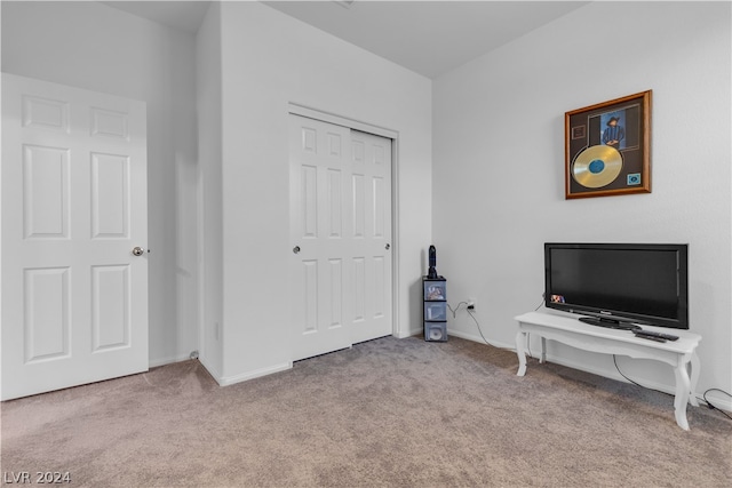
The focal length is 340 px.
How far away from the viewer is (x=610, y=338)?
1987 millimetres

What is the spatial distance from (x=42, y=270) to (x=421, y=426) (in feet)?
8.25

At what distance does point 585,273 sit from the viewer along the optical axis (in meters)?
2.38

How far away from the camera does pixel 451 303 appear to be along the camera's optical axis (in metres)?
3.51

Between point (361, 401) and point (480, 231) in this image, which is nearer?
point (361, 401)

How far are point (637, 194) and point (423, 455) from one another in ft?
7.10

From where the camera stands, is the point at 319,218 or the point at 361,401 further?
the point at 319,218

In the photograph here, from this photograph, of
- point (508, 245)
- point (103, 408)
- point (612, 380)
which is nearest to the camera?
point (103, 408)

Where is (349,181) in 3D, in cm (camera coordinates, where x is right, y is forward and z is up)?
(-15, 313, 58)

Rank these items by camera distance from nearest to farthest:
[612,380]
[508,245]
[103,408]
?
[103,408]
[612,380]
[508,245]

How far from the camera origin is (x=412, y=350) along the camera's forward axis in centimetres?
303

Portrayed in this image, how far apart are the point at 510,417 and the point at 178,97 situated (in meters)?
3.28

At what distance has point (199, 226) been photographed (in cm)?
277

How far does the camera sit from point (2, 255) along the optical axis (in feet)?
6.66

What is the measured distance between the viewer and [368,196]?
10.8 feet

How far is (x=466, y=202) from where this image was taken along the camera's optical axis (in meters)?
3.35

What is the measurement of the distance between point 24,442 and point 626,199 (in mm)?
3740

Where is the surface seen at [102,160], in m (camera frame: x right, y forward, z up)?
(-1.83, 2.34, 0.58)

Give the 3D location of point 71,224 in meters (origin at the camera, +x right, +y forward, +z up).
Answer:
(-1.95, 2.24, 0.13)

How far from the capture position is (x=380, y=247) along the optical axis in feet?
11.1

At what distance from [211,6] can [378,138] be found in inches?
66.6

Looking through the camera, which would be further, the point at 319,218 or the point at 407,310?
the point at 407,310

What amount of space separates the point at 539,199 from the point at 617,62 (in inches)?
41.5
